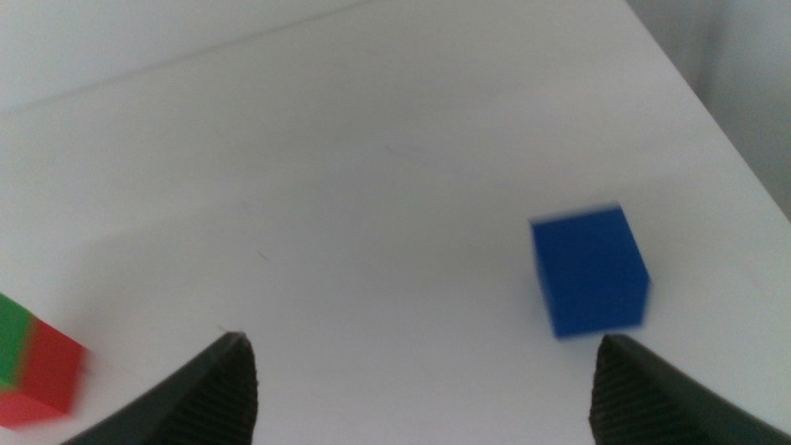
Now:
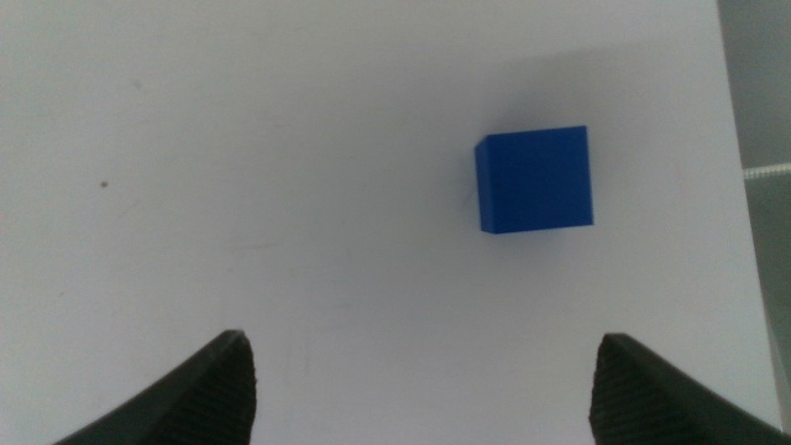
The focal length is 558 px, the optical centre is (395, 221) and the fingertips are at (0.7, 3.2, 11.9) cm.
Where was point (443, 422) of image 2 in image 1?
out of view
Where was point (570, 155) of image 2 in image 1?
[612, 231]
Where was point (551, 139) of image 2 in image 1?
[592, 222]
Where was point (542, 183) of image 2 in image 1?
[591, 255]
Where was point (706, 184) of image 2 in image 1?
[777, 280]
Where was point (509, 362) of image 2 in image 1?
out of view
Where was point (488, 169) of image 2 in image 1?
[540, 254]
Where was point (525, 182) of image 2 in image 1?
[575, 255]
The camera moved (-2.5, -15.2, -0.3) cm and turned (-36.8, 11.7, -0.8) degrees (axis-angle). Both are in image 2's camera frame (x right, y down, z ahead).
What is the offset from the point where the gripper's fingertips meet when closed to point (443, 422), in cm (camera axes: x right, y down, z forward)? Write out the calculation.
Same point in image 1: out of view, so can't triangulate
Depth by eye ≈ 32.6 cm
Right of the camera = (x - centre x) * depth / focal length = (443 - 395) * 32.6 / 558 = 2.8 cm
Down from the camera = (y - centre y) * depth / focal length = (422 - 221) * 32.6 / 558 = 11.7 cm
From the fingertips = (right, down, depth) - fingertips = (2.8, 11.7, 32.6) - (0.7, 3.2, 11.9) = (2.1, 8.5, 20.7) cm
Between the fingers? no
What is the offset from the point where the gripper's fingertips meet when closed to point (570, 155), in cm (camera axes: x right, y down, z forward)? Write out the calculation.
Same point in image 1: (612, 231)
Lens distortion: small
Without the rotation = (612, 231) rotated by (36.8, -11.7, 0.8) degrees = (520, -166)
Disparity in y = -166 - 155 = -321 px
Pixels from centre = -166 - 221 = -387 px
Depth = (focal length * move down - pixels from centre * move ahead) / disparity = (558 * (-15.2) - (-387) * (-0.3)) / (-321) = (-8481.6 - 116.1) / (-321) = -8597.7 / (-321) = 26.8 cm
Right of the camera = (x - centre x) * depth / focal length = (570 - 395) * 26.8 / 558 = 8.4 cm
Down from the camera = (y - centre y) * depth / focal length = (155 - 221) * 26.8 / 558 = -3.2 cm
From the fingertips = (right, down, depth) - fingertips = (8.4, -3.2, 26.8) - (0.7, 3.2, 11.9) = (7.7, -6.4, 14.9) cm
Between the fingers? no
